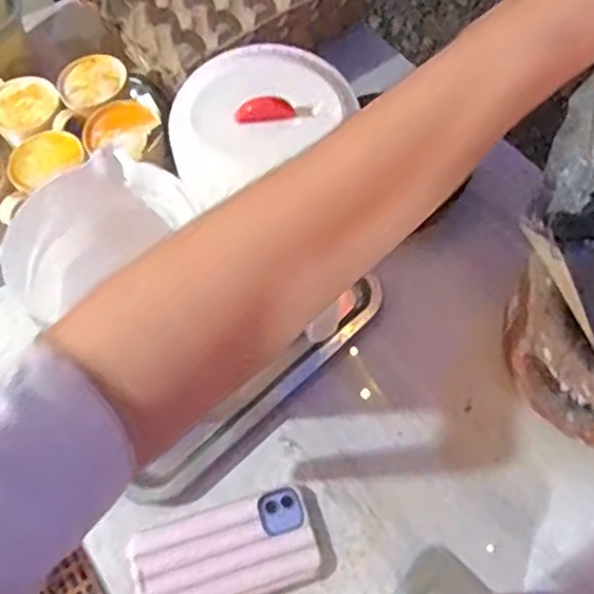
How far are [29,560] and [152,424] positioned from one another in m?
0.060

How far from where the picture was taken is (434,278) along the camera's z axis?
2.392 ft

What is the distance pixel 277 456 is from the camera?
0.637 metres

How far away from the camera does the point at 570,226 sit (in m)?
0.483

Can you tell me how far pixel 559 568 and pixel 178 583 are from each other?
0.310 meters

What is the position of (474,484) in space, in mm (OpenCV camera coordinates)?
(154, 161, 629)

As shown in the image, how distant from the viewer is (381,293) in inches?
27.55

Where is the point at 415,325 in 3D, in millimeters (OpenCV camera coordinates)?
(120, 27, 712)

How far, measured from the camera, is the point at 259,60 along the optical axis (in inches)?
19.40

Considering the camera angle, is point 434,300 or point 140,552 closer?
point 140,552

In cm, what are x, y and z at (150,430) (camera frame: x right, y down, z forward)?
(-5.6, 5.0, 26.9)

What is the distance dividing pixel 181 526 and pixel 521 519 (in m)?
0.286

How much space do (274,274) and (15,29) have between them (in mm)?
688

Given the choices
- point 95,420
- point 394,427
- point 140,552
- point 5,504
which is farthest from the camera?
point 394,427

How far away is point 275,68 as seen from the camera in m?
0.497

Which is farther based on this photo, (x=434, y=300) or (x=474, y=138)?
(x=434, y=300)

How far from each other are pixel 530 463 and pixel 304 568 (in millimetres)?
216

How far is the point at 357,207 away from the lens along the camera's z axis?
0.250 m

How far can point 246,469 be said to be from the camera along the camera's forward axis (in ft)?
2.065

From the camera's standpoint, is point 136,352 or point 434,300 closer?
point 136,352

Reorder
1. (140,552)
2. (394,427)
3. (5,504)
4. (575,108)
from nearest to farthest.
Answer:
(5,504) < (575,108) < (140,552) < (394,427)

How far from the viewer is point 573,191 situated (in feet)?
1.635

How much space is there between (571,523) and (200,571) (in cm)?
30.9
